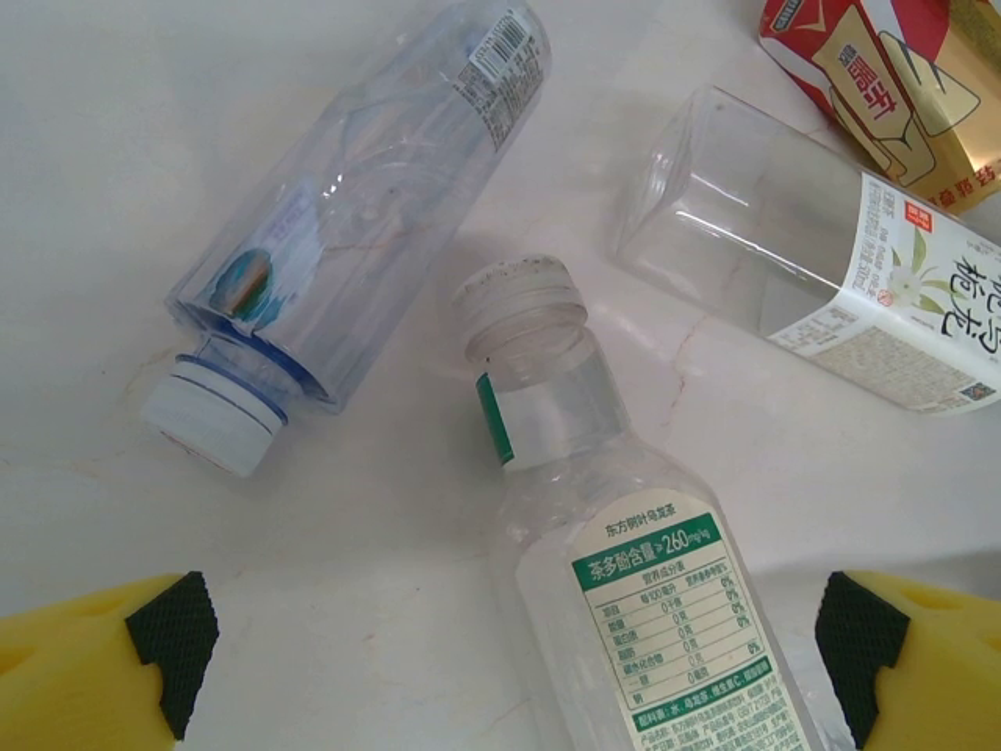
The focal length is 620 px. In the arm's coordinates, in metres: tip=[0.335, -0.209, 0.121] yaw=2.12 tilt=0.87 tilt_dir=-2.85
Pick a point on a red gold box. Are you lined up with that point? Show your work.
Red gold box: pixel (876, 77)
Where the gripper would land, going straight down: (413, 612)
Error right in the image ≈ 0.191 m
Error up in the image ≈ 0.222 m
Image right, in the arm's axes = (cos(yaw), sin(yaw)) = (cos(2.12), sin(2.12)) = (-0.522, 0.853)
Image up, in the arm's axes = (-sin(yaw), cos(yaw)) = (-0.853, -0.522)
Move = error right × image right + error up × image up = 0.191 × (-0.522, 0.853) + 0.222 × (-0.853, -0.522) = (-0.289, 0.047) m
Goal = tip + move = (0.335, -0.209) + (-0.289, 0.047) = (0.046, -0.162) m
Length of the move = √((-0.289)² + 0.047²) = 0.293 m
Lined up (within 0.02 m)? 0.293 ≥ 0.02, so no
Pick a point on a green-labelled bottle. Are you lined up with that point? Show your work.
Green-labelled bottle: pixel (626, 548)
Where the gripper would land, going straight down: (413, 612)
Error right in the image ≈ 0.041 m
Error up in the image ≈ 0.013 m
Image right, in the arm's axes = (cos(yaw), sin(yaw)) = (cos(2.12), sin(2.12)) = (-0.522, 0.853)
Image up, in the arm's axes = (-sin(yaw), cos(yaw)) = (-0.853, -0.522)
Move = error right × image right + error up × image up = 0.041 × (-0.522, 0.853) + 0.013 × (-0.853, -0.522) = (-0.032, 0.028) m
Goal = tip + move = (0.335, -0.209) + (-0.032, 0.028) = (0.303, -0.181) m
Length of the move = √((-0.032)² + 0.028²) = 0.043 m
Lined up (within 0.02 m)? 0.043 ≥ 0.02, so no
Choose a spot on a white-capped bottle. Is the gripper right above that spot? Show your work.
White-capped bottle: pixel (329, 237)
Where the gripper would land, going straight down: (413, 612)
Error right in the image ≈ -0.034 m
Error up in the image ≈ 0.095 m
Image right, in the arm's axes = (cos(yaw), sin(yaw)) = (cos(2.12), sin(2.12)) = (-0.522, 0.853)
Image up, in the arm's axes = (-sin(yaw), cos(yaw)) = (-0.853, -0.522)
Move = error right × image right + error up × image up = -0.034 × (-0.522, 0.853) + 0.095 × (-0.853, -0.522) = (-0.063, -0.079) m
Goal = tip + move = (0.335, -0.209) + (-0.063, -0.079) = (0.272, -0.288) m
Length of the move = √((-0.063)² + (-0.079)²) = 0.101 m
Lined up (within 0.02 m)? 0.101 ≥ 0.02, so no
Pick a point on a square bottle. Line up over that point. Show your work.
Square bottle: pixel (782, 237)
Where the gripper would land, going straight down: (413, 612)
Error right in the image ≈ 0.117 m
Error up in the image ≈ 0.123 m
Image right, in the arm's axes = (cos(yaw), sin(yaw)) = (cos(2.12), sin(2.12)) = (-0.522, 0.853)
Image up, in the arm's axes = (-sin(yaw), cos(yaw)) = (-0.853, -0.522)
Move = error right × image right + error up × image up = 0.117 × (-0.522, 0.853) + 0.123 × (-0.853, -0.522) = (-0.166, 0.036) m
Goal = tip + move = (0.335, -0.209) + (-0.166, 0.036) = (0.169, -0.173) m
Length of the move = √((-0.166)² + 0.036²) = 0.170 m
Lined up before the move (within 0.02 m)? 0.170 ≥ 0.02, so no
